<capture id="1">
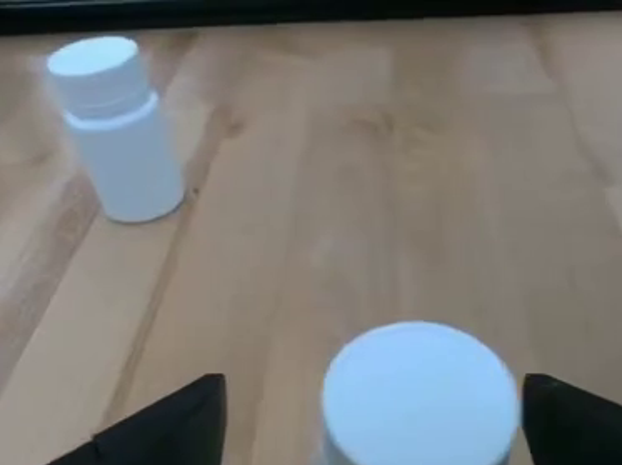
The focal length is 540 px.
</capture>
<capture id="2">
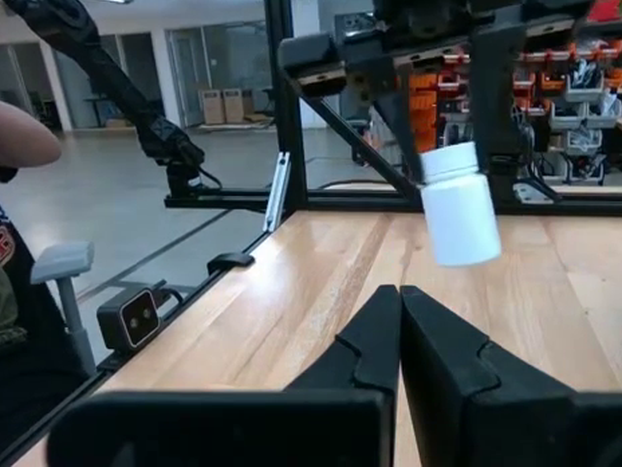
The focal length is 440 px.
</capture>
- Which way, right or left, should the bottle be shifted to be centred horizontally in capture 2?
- left
